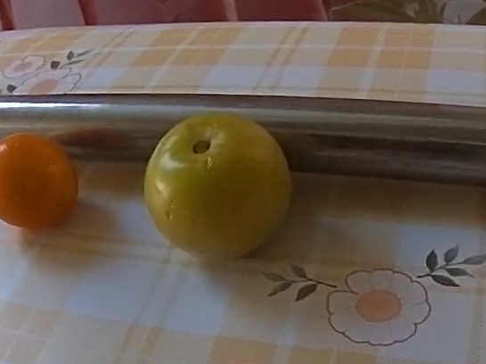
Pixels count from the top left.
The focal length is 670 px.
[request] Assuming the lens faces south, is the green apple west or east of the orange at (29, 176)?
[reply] West.
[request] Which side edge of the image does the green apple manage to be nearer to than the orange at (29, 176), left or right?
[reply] Right.
